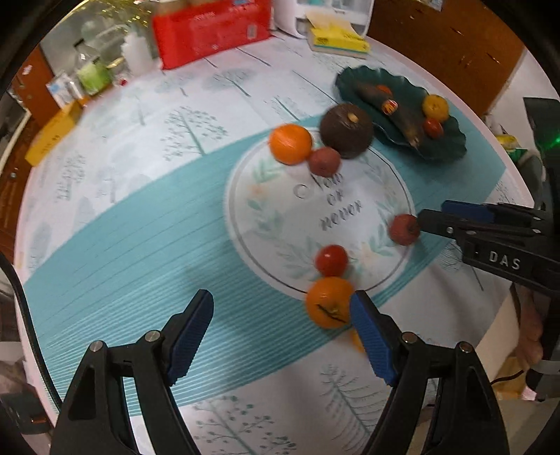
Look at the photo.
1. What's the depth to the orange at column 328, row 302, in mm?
Approx. 139 mm
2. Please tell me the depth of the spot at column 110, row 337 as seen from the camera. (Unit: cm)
Approx. 15 cm
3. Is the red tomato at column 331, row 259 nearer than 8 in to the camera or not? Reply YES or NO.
YES
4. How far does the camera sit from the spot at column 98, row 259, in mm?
Approx. 175 mm
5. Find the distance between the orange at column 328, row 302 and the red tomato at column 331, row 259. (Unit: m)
Approx. 0.04 m
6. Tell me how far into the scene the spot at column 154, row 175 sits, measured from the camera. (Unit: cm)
Approx. 21 cm
